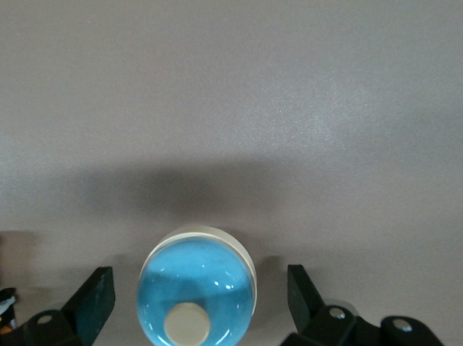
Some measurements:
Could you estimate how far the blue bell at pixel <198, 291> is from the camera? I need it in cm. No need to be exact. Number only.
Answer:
13
